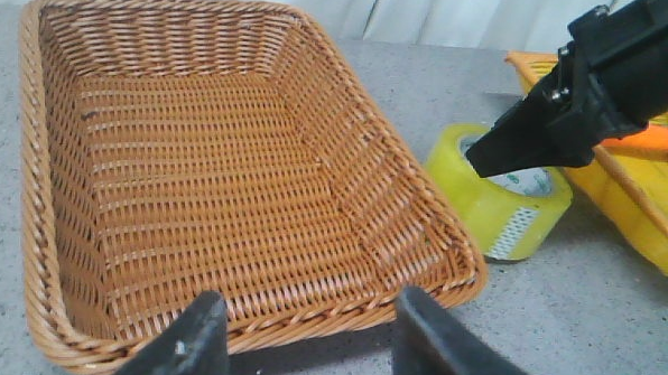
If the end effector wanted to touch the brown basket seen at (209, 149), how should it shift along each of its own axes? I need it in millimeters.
Left: 72 millimetres, down: 41 millimetres and forward: 308 millimetres
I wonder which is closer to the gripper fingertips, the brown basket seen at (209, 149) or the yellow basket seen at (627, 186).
The brown basket
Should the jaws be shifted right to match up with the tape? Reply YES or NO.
YES
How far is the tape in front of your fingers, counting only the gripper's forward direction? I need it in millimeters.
248 millimetres
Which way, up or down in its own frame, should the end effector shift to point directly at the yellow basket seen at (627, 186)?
Down
